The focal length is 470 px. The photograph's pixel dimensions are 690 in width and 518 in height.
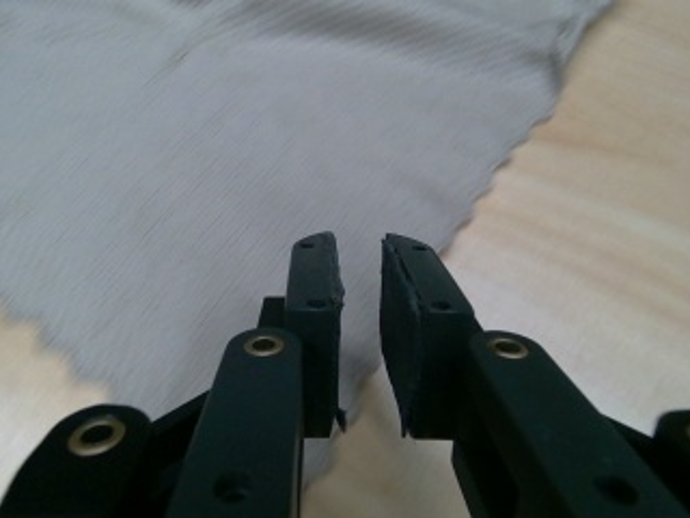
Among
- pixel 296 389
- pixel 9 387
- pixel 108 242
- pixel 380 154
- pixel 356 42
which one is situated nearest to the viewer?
pixel 296 389

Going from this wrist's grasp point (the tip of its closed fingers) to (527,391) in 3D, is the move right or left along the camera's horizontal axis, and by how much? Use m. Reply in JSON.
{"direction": "right", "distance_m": 0.021}

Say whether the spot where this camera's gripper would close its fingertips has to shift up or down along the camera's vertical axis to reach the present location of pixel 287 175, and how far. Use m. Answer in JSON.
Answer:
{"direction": "up", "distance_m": 0.033}

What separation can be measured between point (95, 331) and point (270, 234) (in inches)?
2.17

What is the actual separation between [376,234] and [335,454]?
0.206 ft

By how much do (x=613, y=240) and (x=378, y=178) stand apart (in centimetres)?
7.4

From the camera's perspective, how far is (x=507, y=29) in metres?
0.189

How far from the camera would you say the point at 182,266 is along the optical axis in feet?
0.438

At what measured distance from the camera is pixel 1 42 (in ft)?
0.566

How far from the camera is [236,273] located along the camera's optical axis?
0.134m

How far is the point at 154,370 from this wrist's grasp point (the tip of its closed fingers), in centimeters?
5.8

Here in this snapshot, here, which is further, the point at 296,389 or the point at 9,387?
the point at 9,387

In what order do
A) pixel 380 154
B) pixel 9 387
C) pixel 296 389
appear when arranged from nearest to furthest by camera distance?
pixel 296 389 < pixel 9 387 < pixel 380 154

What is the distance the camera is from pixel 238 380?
0.061 m

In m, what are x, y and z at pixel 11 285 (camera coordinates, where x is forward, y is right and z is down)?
(0.128, -0.095, 0.008)

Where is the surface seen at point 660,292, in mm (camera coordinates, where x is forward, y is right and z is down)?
(139, 90, 10)

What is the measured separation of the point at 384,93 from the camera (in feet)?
0.554

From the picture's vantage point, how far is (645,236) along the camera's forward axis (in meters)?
0.147

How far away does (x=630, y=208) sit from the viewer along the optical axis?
15.2cm

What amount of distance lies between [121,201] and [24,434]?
0.070 m

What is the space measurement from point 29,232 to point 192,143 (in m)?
0.057

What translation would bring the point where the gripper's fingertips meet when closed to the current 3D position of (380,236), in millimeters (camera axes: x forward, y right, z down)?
(29, 8, -13)

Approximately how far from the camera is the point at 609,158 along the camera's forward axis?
0.161m

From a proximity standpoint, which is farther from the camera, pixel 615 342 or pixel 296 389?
pixel 615 342

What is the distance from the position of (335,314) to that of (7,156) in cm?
13.8

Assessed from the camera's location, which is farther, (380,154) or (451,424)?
(380,154)

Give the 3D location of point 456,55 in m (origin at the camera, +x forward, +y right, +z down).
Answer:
(0.180, 0.042, -0.078)
